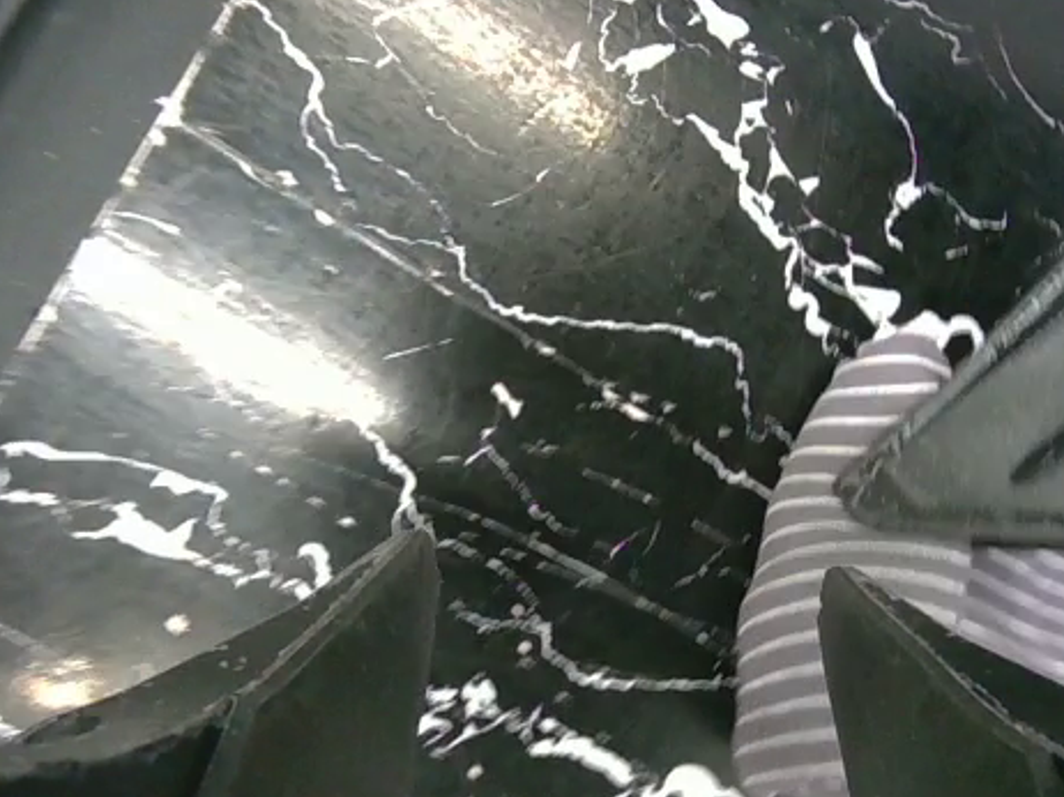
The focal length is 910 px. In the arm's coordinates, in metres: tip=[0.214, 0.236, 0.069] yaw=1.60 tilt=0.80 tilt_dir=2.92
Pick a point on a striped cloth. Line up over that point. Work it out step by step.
Striped cloth: pixel (793, 641)
Spot straight below the gripper: (554, 525)
Gap right in the picture: about 0.048 m
Gap up in the picture: about -0.023 m
Picture right, in the arm's axes = (cos(yaw), sin(yaw)) = (cos(1.60), sin(1.60)) = (-0.029, 1.000)
Picture up, in the arm's axes = (-sin(yaw), cos(yaw)) = (-1.000, -0.029)
Move = gap right * picture right + gap up * picture up = 0.048 * (-0.029, 1.000) + (-0.023) * (-1.000, -0.029) = (0.022, 0.049) m
New position = tip + move = (0.214, 0.236) + (0.022, 0.049) = (0.236, 0.285) m
Length of the move = sqrt(0.022^2 + 0.049^2) = 0.054 m
Lined up before the move (within 0.02 m)? 0.054 >= 0.02, so no
